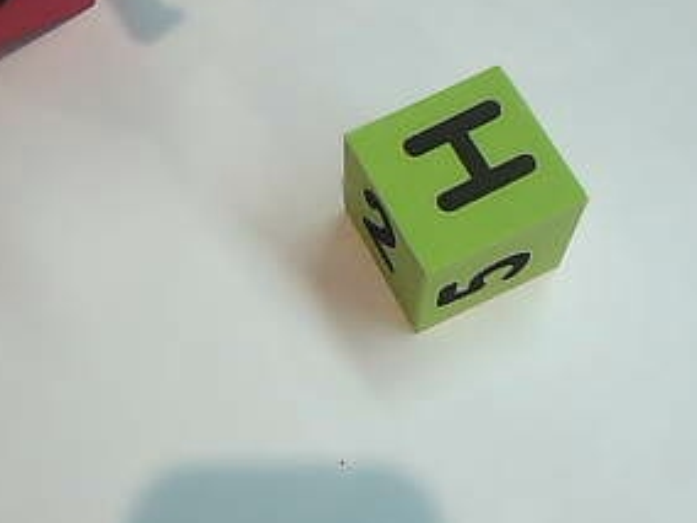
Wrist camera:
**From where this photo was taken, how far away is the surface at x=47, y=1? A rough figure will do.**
15 in.

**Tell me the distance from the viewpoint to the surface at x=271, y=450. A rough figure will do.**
13 in.

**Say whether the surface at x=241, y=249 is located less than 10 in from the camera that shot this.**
Nope.

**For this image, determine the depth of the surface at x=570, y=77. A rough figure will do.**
15 in.

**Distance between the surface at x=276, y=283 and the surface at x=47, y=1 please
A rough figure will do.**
5 in.

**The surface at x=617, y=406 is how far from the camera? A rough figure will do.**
14 in.

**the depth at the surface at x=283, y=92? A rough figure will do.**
15 in.

